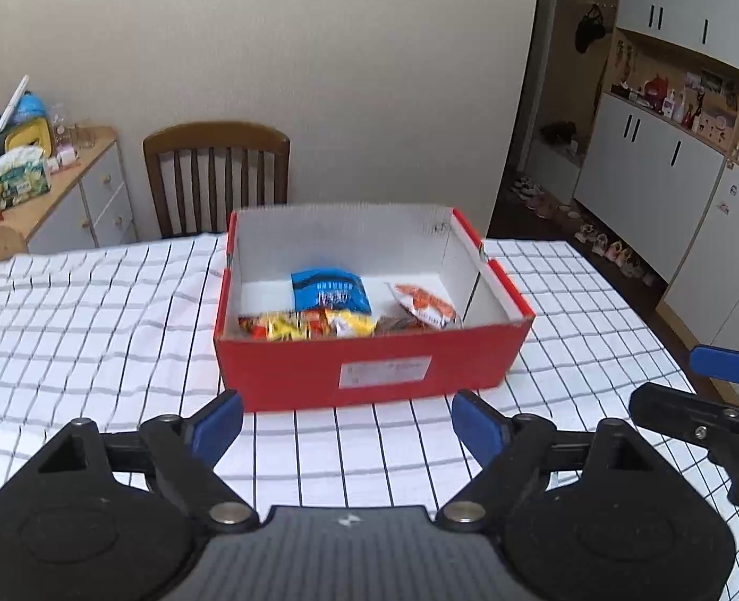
Which lies at the greater depth: pixel (230, 463) or pixel (136, 352)?

pixel (136, 352)

In terms of depth, which comes first from the camera: pixel (379, 192) or the red box seen at (374, 366)?

the red box seen at (374, 366)

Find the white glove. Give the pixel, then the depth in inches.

no white glove in view

